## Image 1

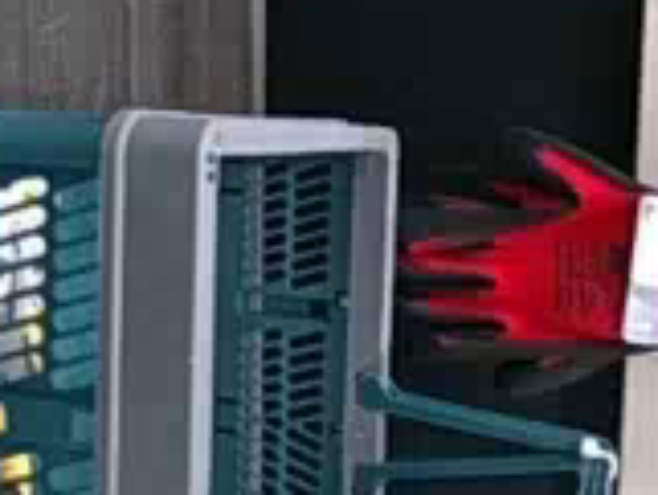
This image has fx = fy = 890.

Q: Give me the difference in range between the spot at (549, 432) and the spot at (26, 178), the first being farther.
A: 5.6 inches
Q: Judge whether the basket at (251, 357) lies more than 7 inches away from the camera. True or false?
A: true
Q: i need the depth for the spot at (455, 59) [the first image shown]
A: 22.6 inches
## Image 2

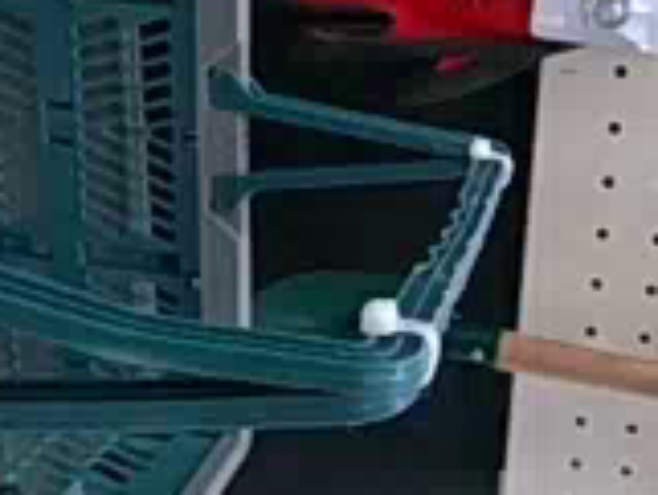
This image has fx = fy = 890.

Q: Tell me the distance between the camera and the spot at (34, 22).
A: 15.1 inches
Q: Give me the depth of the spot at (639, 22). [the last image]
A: 14.2 inches
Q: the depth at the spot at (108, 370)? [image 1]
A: 10.2 inches
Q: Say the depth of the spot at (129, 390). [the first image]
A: 10.2 inches
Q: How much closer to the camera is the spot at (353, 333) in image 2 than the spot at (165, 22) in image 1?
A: 4.2 inches
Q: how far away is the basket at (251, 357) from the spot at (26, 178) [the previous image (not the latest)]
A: 8.3 inches
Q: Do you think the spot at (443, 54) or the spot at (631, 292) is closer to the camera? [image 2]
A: the spot at (443, 54)
